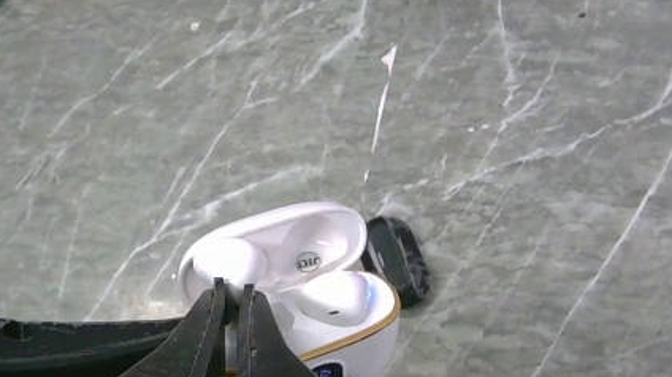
| sensor-to-white earbud at [336, 297] distance | 165 millimeters. |
| sensor-to-charging case at [313, 239] distance | 179 millimeters. |
| the white earbud at [336, 297] width, estimated | 19 millimeters. |
